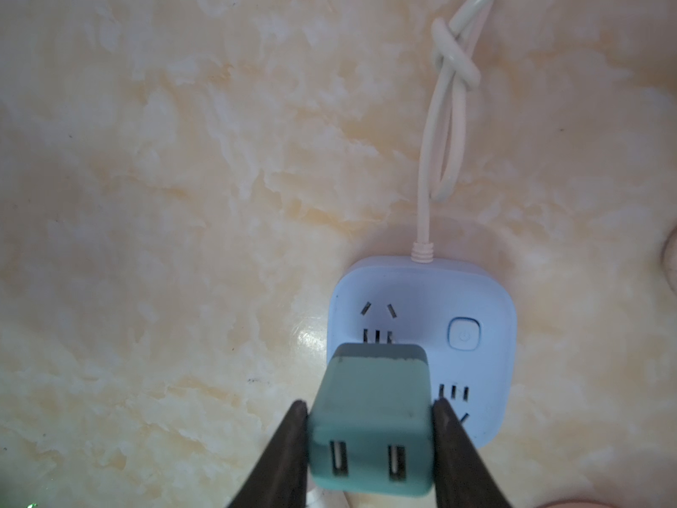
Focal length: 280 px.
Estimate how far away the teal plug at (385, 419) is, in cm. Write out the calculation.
Actual size ≈ 3.7 cm
Edge pixels: (308, 418), (431, 420)
Apparent size = √((431 − 308)² + (420 − 418)²) = 123 px
Depth = focal length × actual size ÷ apparent size = 280 × 3.7 ÷ 123 = 8.4 cm
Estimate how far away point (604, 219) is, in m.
0.154
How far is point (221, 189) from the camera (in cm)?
18.0
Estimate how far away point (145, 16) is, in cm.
16.6
